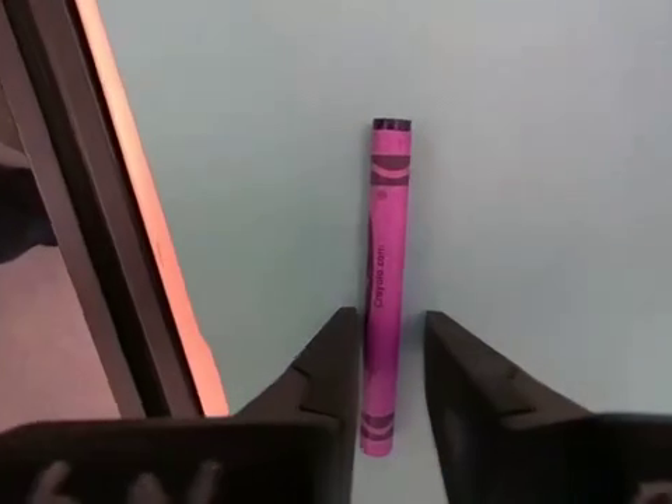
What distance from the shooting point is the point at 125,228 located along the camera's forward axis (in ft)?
0.334

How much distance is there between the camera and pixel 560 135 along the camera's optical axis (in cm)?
9.4

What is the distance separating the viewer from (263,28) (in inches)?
3.45

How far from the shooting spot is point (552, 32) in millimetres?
88

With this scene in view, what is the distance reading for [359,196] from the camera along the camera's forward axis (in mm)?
97

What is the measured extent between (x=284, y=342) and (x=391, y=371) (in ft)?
0.082

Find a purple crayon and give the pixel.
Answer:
(382, 240)

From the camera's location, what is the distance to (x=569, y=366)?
0.337ft

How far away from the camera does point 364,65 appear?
0.089m

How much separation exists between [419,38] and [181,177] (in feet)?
0.180

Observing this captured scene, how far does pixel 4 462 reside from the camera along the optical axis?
34 millimetres

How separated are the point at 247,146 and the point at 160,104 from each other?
19 millimetres

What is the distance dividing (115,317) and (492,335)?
8.7 cm

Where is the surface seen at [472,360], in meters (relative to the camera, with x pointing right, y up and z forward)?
(0.024, -0.019, 0.078)

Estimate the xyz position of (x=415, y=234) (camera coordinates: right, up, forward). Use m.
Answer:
(0.017, 0.004, 0.099)
